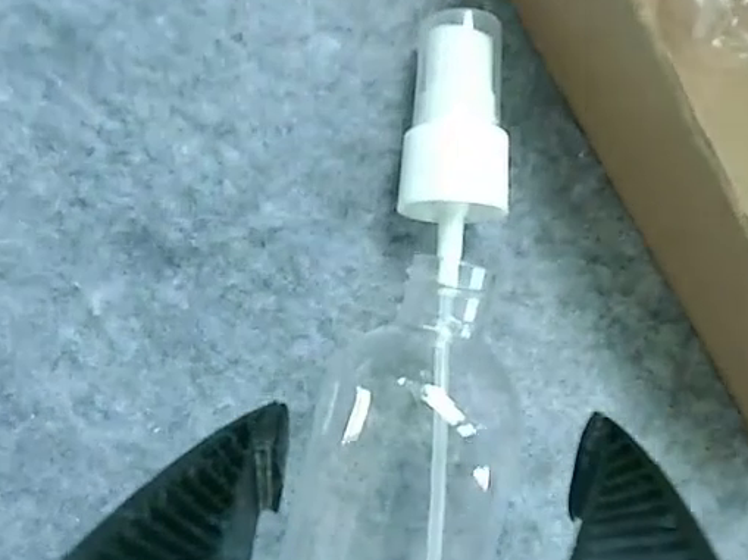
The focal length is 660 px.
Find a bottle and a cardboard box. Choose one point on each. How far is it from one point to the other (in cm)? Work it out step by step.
Bottle: at (393, 513), depth: about 15.1 cm
Cardboard box: at (694, 141), depth: about 11.9 cm
Difference across the image: about 9.2 cm
Depth difference = 15.1 - 11.9 = 3.2 cm
Total distance = sqrt(difference across the image^2 + depth difference^2) = sqrt(9.2^2 + 3.2^2) = 9.7 cm
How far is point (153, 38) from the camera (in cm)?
14.6
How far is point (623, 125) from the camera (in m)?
0.14
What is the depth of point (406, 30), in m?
0.15
